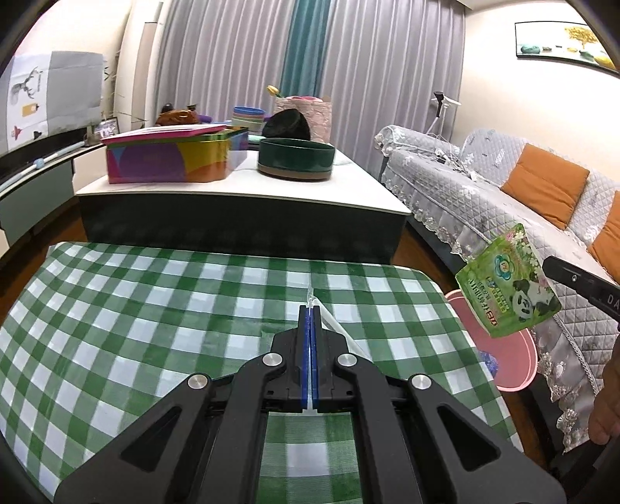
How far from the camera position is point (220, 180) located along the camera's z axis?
1.136ft

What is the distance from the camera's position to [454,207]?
0.87 metres

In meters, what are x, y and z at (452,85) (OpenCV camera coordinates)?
(1.439, -1.706, 1.652)

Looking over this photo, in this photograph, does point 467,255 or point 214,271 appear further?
point 467,255

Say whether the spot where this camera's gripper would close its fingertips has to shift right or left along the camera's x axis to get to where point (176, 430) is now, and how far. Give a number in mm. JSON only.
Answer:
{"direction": "left", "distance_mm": 35}

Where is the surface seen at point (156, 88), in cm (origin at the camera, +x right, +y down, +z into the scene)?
(-138.9, -148.3, 141.9)

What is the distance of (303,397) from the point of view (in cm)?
6.6

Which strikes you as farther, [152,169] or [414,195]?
[414,195]

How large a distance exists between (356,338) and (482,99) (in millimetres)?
2335

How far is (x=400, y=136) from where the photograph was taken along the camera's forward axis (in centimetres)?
148.7

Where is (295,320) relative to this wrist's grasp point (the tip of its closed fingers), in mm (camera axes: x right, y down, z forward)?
(-18, 43, 136)

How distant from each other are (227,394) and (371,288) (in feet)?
0.96

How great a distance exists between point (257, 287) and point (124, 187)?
0.929 feet

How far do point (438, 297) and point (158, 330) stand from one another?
388mm

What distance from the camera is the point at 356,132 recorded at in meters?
2.00

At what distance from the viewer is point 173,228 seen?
324 mm

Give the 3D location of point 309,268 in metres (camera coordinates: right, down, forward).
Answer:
(-0.002, 0.022, 0.352)

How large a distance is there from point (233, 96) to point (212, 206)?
200.0 centimetres

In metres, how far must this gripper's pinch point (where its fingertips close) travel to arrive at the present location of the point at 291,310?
0.15

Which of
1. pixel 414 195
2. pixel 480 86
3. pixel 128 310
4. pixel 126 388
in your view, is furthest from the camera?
pixel 480 86

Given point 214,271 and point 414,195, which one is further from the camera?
point 414,195

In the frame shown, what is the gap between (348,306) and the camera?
299 millimetres

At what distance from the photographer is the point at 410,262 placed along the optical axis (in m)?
1.05

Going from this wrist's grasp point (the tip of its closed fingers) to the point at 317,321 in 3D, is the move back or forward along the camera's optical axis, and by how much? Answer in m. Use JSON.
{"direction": "back", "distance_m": 0.024}

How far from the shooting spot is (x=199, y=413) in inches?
2.01

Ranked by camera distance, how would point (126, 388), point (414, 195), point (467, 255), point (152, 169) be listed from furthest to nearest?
1. point (414, 195)
2. point (467, 255)
3. point (152, 169)
4. point (126, 388)

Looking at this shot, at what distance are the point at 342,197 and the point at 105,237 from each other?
42.5 cm
